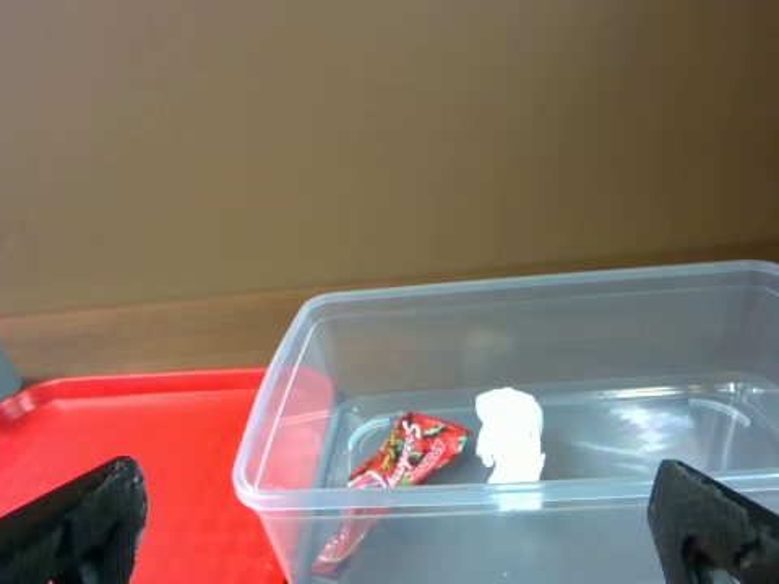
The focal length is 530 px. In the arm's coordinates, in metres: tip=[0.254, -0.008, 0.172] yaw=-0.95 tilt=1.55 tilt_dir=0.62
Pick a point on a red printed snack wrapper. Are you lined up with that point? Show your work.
Red printed snack wrapper: at (422, 446)
Spot straight below the gripper: below the image
Offset right in the image ≈ -0.002 m
Offset up in the image ≈ 0.200 m
Image right, in the arm's axes = (cos(yaw), sin(yaw)) = (cos(-0.95), sin(-0.95)) = (0.582, -0.813)
Image up, in the arm's axes = (-sin(yaw), cos(yaw)) = (0.813, 0.582)
Move = offset right * image right + offset up * image up = -0.002 * (0.582, -0.813) + 0.200 * (0.813, 0.582) = (0.161, 0.118) m
Target = tip + move = (0.254, -0.008) + (0.161, 0.118) = (0.415, 0.110) m
Length of the move = sqrt(0.161^2 + 0.118^2) = 0.200 m
Lined up (within 0.02 m)? 0.200 >= 0.02, so no
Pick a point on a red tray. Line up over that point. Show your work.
Red tray: at (163, 419)
Spot straight below the gripper: below the image
Offset right in the image ≈ -0.211 m
Offset up in the image ≈ 0.265 m
Image right, in the arm's axes = (cos(yaw), sin(yaw)) = (cos(-0.95), sin(-0.95)) = (0.582, -0.813)
Image up, in the arm's axes = (-sin(yaw), cos(yaw)) = (0.813, 0.582)
Move = offset right * image right + offset up * image up = -0.211 * (0.582, -0.813) + 0.265 * (0.813, 0.582) = (0.093, 0.326) m
Target = tip + move = (0.254, -0.008) + (0.093, 0.326) = (0.347, 0.318) m
Length of the move = sqrt(0.093^2 + 0.326^2) = 0.339 m
Already lined up (within 0.02 m)? 0.339 >= 0.02, so no
